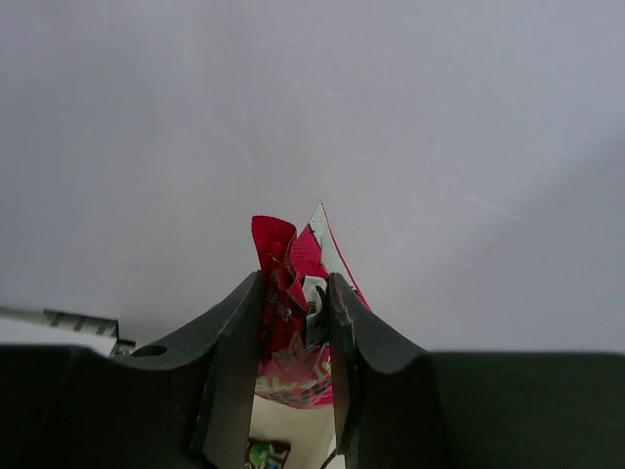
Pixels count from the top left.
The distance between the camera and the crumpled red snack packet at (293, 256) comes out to 5.3 inches.
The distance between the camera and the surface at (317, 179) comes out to 16.7 inches.
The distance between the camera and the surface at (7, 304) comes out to 20.5 inches.
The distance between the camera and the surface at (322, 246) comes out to 5.9 inches.
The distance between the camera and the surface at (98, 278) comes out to 19.6 inches.
